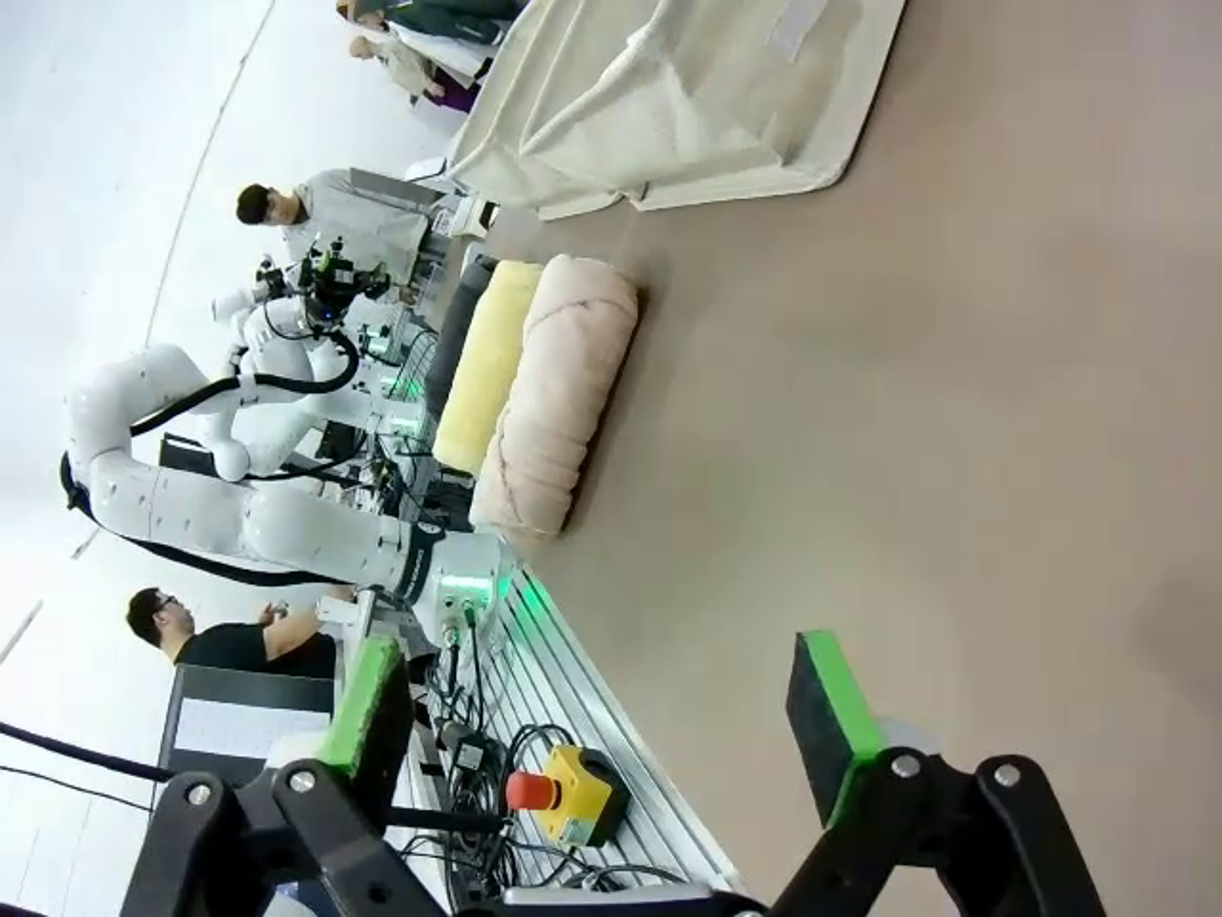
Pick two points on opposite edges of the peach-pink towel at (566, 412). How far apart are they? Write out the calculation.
Actual span ~ 7.0 cm
Edge pixels: (510, 392), (598, 424)
Apparent span = sqrt((598 - 510)**2 + (424 - 392)**2) = 94 px
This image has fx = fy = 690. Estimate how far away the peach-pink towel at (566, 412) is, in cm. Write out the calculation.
Distance = focal length * actual span / apparent span = 690 * 7.0 / 94 = 51.4 cm
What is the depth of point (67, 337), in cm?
376.4
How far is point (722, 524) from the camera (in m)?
0.359
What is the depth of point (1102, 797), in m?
0.152
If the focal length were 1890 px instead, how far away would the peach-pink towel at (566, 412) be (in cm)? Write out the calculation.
Distance = focal length * actual span / apparent span = 1890 * 7.0 / 94 = 140.7 cm
